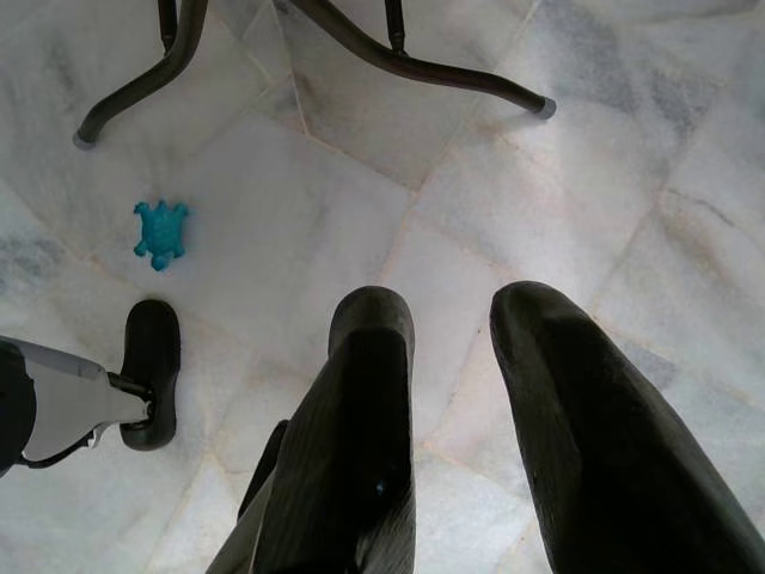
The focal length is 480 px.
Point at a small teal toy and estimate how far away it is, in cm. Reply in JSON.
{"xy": [163, 221], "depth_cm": 63.0}
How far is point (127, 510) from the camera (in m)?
0.65
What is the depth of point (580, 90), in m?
0.65
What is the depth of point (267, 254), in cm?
64.8
